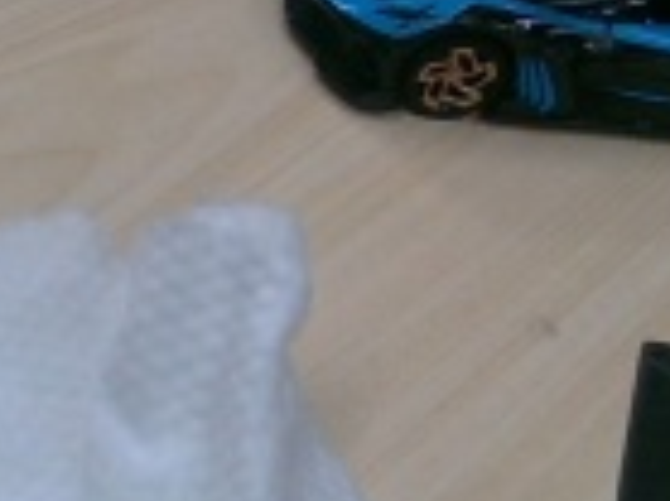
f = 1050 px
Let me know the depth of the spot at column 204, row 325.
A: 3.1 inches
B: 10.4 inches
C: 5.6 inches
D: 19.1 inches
C
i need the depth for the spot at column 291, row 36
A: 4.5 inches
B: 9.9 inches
B
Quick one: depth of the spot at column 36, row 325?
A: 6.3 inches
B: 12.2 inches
A
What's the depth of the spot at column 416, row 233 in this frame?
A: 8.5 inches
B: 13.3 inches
A
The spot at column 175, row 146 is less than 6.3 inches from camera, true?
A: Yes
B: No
B
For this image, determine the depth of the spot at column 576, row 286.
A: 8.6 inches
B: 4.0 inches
A
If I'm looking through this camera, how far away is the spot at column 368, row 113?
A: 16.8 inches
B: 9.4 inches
B
